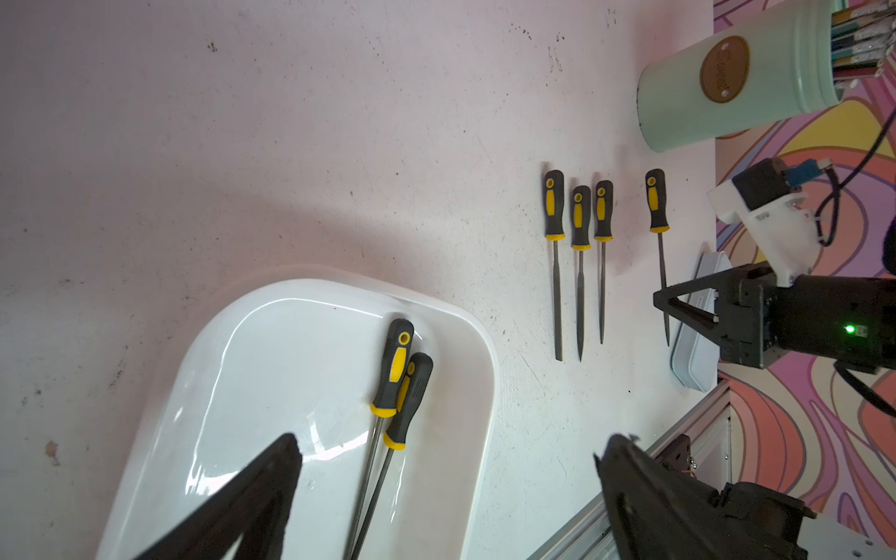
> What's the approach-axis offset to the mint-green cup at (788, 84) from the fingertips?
274 millimetres
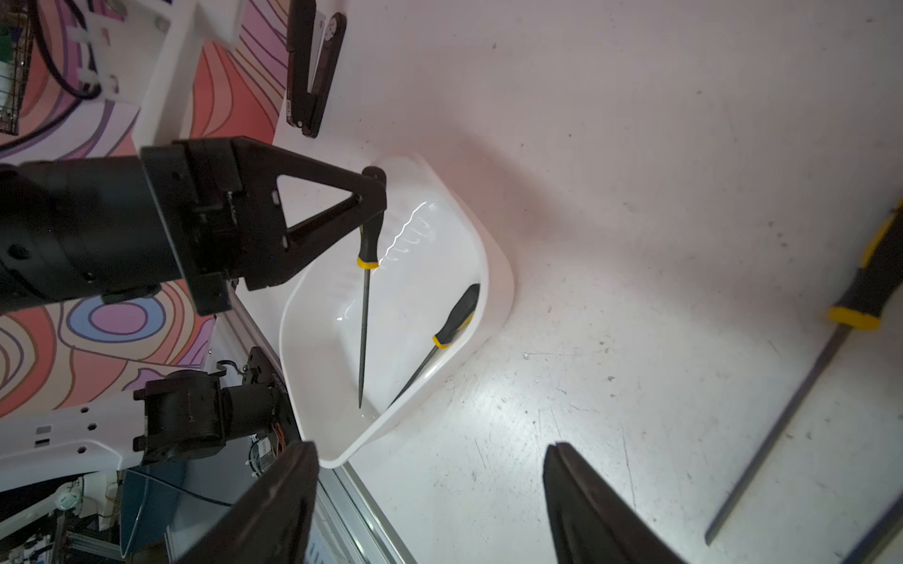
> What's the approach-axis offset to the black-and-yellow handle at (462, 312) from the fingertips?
155 millimetres
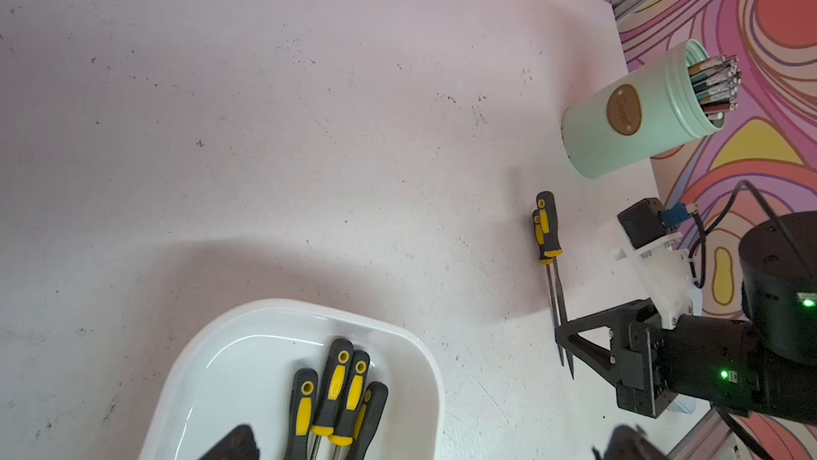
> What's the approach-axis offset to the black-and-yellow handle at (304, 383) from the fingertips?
118 millimetres
